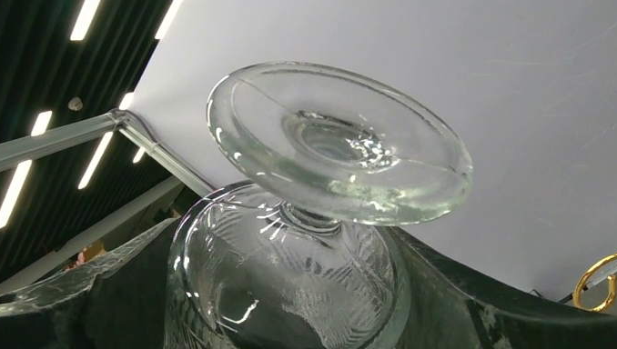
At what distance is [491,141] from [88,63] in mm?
2391

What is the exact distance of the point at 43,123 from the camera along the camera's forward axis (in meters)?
2.265

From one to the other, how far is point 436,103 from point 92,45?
226.3cm

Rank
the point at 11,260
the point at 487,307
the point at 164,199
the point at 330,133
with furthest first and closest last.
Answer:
the point at 164,199 > the point at 11,260 > the point at 330,133 > the point at 487,307

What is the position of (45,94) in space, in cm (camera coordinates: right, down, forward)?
(-150.3, -46.2, 217.0)

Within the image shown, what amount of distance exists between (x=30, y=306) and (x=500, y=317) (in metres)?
0.078

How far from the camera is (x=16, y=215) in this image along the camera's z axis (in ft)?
8.678

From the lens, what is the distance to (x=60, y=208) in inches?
119.57

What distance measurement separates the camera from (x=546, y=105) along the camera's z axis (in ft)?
2.286

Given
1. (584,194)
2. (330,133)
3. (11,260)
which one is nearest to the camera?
(330,133)

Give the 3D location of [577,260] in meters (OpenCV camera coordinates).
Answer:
(0.519, 0.167, 0.777)

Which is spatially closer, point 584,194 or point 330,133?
point 330,133

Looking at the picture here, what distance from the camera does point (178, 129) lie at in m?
0.860

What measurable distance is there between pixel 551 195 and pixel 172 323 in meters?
0.806

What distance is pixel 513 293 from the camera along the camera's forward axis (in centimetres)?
8.4

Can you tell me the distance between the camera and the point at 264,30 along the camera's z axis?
0.749 meters

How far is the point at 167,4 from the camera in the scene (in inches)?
105.40

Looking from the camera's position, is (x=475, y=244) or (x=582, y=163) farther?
(x=475, y=244)

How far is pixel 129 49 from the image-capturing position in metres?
2.589

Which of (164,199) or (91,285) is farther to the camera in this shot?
(164,199)

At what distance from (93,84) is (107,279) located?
2795 mm

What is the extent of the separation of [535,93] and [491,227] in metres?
0.265

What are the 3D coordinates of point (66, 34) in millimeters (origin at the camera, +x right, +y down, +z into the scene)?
(-1318, -762, 2079)
